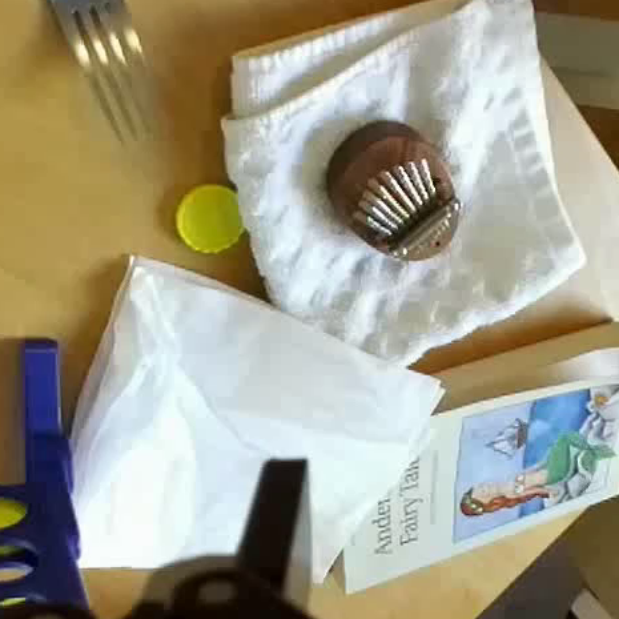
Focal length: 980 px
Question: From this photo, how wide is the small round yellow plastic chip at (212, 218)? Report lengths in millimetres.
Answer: The small round yellow plastic chip at (212, 218) measures 30 mm across.

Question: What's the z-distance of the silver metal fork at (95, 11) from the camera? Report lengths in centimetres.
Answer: Relative to the camera, the silver metal fork at (95, 11) sits at a depth of 37.8 cm.

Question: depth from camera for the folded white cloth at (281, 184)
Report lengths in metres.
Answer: Looking through the camera, the folded white cloth at (281, 184) is about 0.428 m away.

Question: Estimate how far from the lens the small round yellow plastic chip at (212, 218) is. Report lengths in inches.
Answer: Looking through the camera, the small round yellow plastic chip at (212, 218) is about 17.4 in away.

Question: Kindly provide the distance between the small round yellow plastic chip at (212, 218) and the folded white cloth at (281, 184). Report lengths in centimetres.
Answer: The vector from the small round yellow plastic chip at (212, 218) to the folded white cloth at (281, 184) has a length of 3.8 cm.

